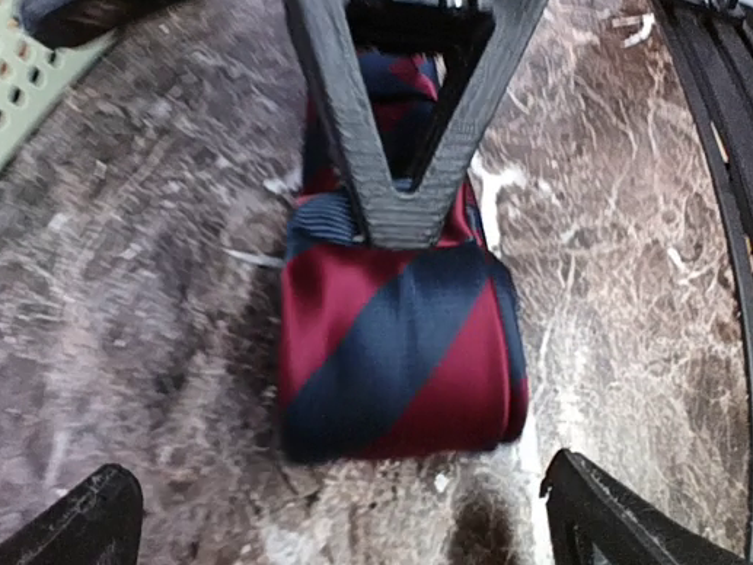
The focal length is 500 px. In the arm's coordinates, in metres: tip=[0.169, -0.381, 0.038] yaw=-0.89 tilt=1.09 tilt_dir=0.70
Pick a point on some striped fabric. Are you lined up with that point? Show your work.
Striped fabric: pixel (401, 351)
Where the gripper would land, going straight down: (348, 508)
Gap right in the picture ~ 0.013 m
Gap up in the picture ~ 0.027 m
Picture right, in the arm's axes = (cos(yaw), sin(yaw)) = (cos(-0.89), sin(-0.89)) = (0.629, -0.777)
Picture up, in the arm's axes = (-sin(yaw), cos(yaw)) = (0.777, 0.629)
Move = gap right * picture right + gap up * picture up = 0.013 * (0.629, -0.777) + 0.027 * (0.777, 0.629) = (0.029, 0.007) m
New position = tip + move = (0.169, -0.381) + (0.029, 0.007) = (0.198, -0.374) m
Length of the move = sqrt(0.029**2 + 0.007**2) = 0.030 m
Lined up (within 0.02 m)? 0.030 >= 0.02, so no
